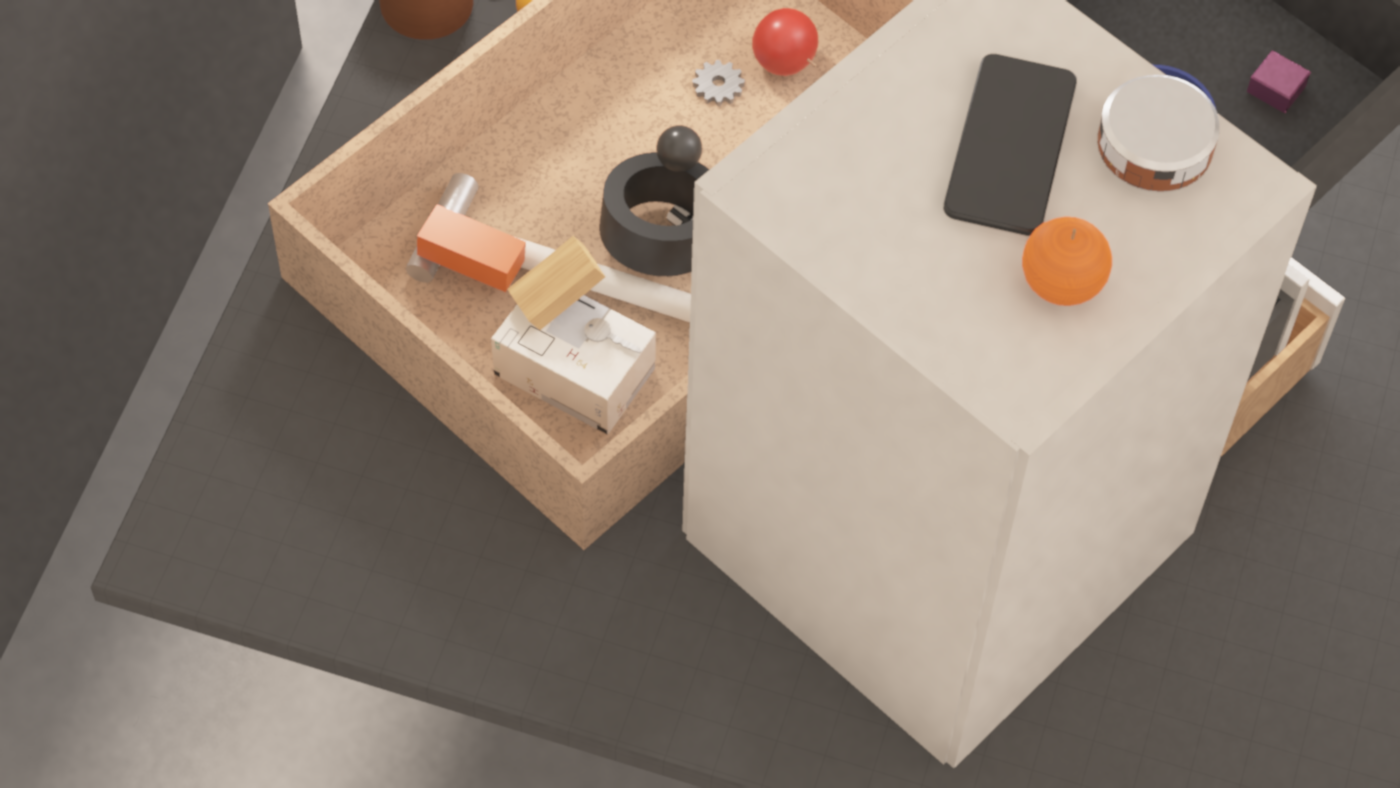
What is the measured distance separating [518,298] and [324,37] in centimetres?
112.3

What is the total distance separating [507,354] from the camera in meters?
2.603

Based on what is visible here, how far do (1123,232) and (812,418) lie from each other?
28.2cm

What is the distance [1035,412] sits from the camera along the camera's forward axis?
6.636ft

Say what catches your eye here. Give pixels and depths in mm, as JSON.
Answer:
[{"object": "gear", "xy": [718, 91], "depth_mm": 2808}]

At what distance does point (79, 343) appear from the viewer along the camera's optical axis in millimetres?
3138

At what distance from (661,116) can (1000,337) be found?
81.9cm

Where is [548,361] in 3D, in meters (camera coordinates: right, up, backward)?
(-0.134, 0.029, -2.584)

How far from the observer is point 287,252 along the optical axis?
264.4 centimetres

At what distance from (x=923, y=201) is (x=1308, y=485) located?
668mm

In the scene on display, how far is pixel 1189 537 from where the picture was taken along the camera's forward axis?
258.3cm

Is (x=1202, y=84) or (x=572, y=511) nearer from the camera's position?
(x=1202, y=84)

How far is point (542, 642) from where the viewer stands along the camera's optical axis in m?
2.517

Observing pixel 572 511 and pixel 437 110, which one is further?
pixel 437 110

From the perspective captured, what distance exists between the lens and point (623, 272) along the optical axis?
105.68 inches

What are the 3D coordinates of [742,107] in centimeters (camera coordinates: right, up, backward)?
(4.1, 27.5, -280.8)

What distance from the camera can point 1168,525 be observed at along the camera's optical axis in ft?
8.168
